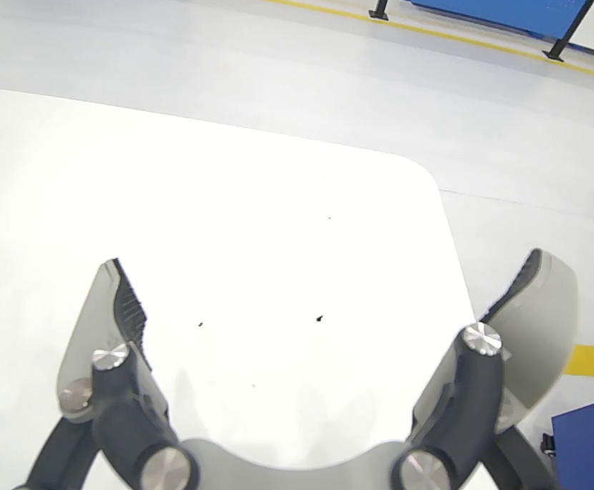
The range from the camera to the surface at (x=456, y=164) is 1532mm.
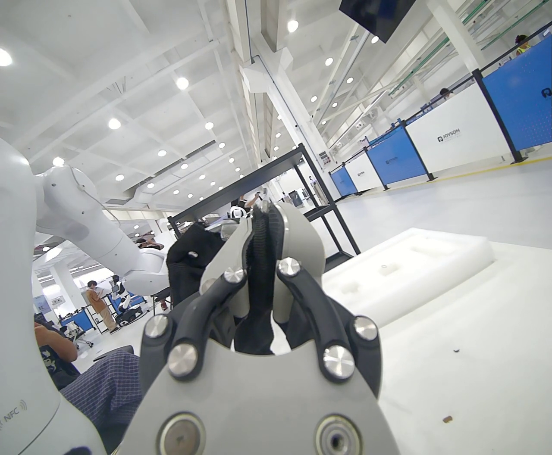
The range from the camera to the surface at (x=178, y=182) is 5403mm.
